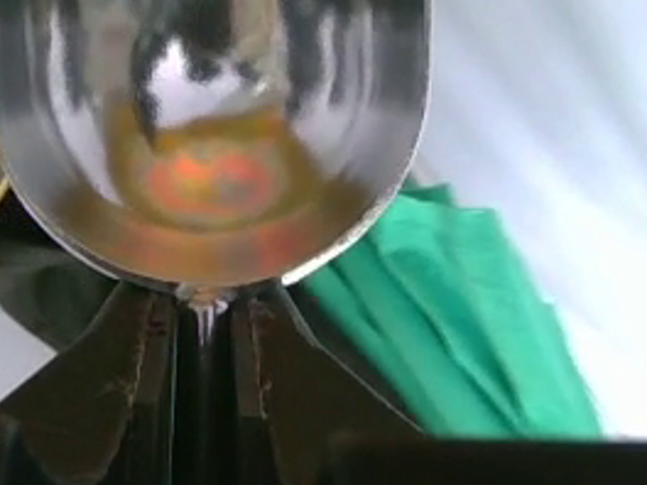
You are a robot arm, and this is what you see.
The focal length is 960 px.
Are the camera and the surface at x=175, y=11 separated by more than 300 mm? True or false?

False.

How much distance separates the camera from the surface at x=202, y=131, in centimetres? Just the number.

12.8

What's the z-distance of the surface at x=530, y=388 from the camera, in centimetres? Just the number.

43.1

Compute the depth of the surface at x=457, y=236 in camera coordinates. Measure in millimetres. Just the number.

418

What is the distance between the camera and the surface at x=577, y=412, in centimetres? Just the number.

43.9

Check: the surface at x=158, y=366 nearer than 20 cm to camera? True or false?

True.

